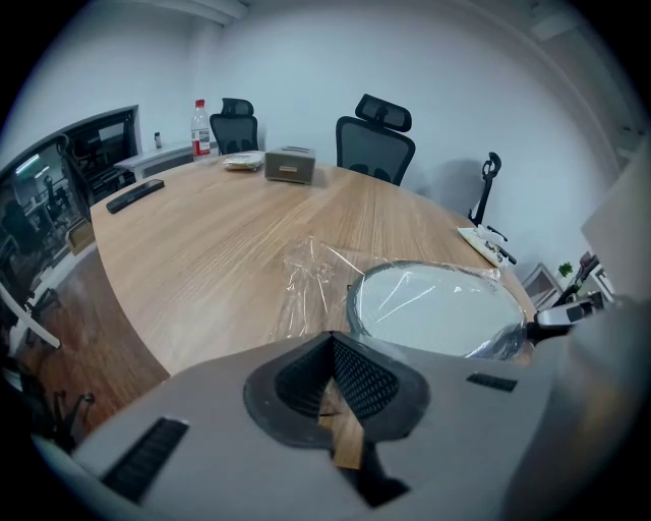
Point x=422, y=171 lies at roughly 112 cm from the camera.
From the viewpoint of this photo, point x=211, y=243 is 15 cm away.
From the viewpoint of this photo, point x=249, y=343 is 9 cm away.
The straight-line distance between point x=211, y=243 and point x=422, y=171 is 157 cm.
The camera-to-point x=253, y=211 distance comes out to 22 cm.
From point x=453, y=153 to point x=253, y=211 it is 159 cm.
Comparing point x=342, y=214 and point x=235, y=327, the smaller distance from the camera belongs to point x=235, y=327.
